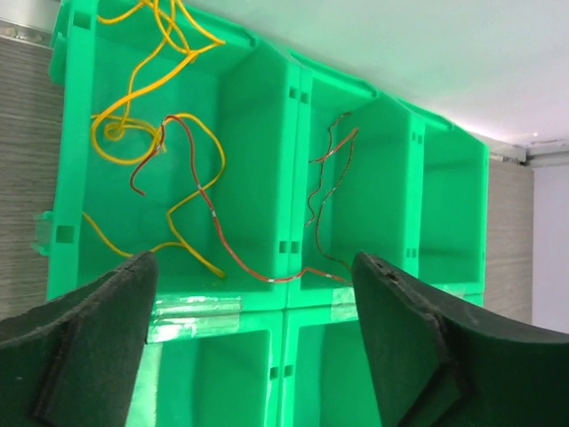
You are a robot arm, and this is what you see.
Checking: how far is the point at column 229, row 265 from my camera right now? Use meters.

0.250 m from the camera.

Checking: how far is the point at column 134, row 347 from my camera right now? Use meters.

0.117 m from the camera.

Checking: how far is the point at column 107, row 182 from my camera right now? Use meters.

0.230 m from the camera.

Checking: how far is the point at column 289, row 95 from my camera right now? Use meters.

0.227 m from the camera.

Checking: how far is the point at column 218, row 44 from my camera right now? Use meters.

0.231 m from the camera.

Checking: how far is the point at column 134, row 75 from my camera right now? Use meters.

0.237 m from the camera.

